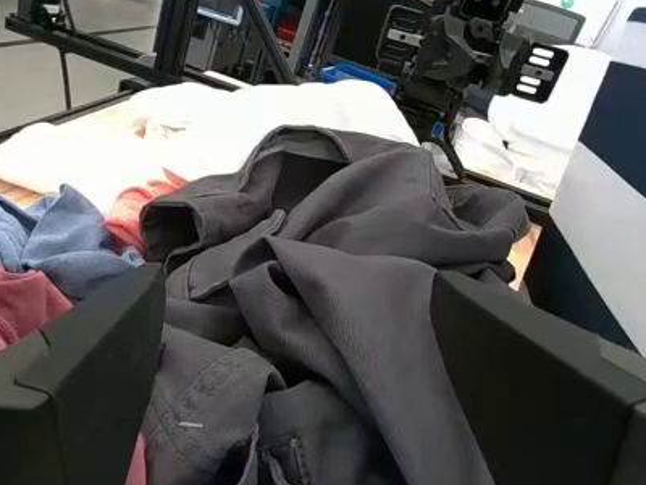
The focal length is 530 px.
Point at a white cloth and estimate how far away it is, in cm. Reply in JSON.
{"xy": [191, 126], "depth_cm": 56.5}
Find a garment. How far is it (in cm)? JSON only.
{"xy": [123, 220], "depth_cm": 35.9}
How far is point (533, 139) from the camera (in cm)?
178.4
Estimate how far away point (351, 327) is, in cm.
21.8
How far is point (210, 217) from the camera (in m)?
0.33
